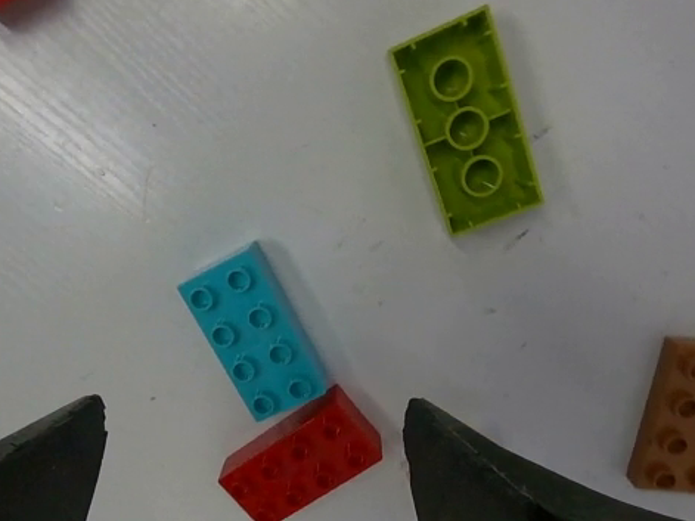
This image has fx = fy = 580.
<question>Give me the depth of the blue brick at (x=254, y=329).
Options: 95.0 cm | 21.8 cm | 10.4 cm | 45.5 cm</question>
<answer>21.8 cm</answer>
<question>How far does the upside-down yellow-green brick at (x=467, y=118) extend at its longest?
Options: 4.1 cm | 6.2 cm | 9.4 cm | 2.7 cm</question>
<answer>6.2 cm</answer>
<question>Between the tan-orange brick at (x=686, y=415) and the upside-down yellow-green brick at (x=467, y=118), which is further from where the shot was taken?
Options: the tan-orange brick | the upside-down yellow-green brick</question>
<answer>the tan-orange brick</answer>
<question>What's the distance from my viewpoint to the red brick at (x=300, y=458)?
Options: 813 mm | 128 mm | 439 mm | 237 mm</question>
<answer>237 mm</answer>
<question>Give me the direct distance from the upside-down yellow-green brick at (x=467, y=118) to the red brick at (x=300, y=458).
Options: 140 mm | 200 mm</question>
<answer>140 mm</answer>
